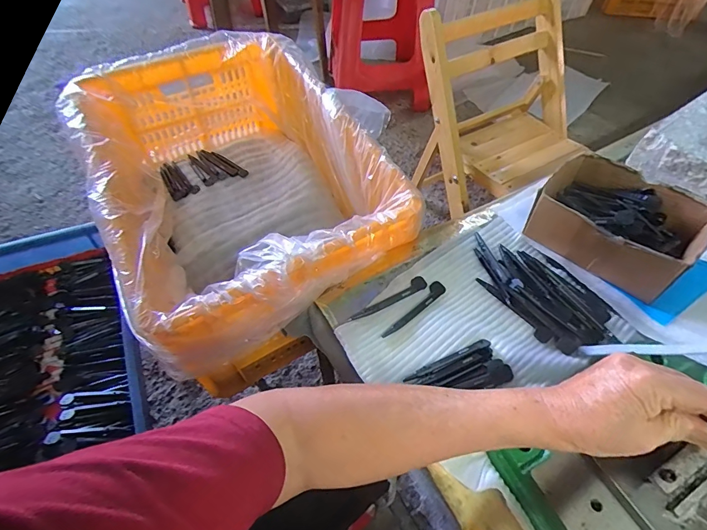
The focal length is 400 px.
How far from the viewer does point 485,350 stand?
40.7 centimetres

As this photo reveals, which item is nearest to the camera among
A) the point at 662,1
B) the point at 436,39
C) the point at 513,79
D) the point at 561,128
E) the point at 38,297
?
the point at 38,297

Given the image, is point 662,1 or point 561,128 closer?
point 561,128

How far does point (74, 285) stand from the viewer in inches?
25.72

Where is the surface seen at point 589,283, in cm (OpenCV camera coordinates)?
(26.4, 2.0, 44.8)

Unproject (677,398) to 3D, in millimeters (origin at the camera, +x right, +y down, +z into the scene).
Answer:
(211, 87, 260)

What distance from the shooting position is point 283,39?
2.169ft

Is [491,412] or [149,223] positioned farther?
[149,223]

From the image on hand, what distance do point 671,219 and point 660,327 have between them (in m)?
0.143

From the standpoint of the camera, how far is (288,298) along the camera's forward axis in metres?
0.435

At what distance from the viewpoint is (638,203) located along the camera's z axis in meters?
0.464

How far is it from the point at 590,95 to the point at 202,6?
1.445m

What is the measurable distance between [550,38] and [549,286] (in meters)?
0.794

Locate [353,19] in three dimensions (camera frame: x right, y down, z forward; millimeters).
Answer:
(-1, -715, 1166)

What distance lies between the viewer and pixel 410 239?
1.619 feet

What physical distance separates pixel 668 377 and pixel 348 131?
446mm

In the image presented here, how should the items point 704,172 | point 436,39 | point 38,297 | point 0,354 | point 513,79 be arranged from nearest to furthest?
point 704,172 → point 0,354 → point 38,297 → point 436,39 → point 513,79

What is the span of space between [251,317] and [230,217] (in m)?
0.293

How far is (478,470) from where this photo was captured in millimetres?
344

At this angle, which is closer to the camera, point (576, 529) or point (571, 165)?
point (576, 529)

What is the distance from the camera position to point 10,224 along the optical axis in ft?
3.382

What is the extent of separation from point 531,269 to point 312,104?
40.3cm

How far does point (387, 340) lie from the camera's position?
415mm
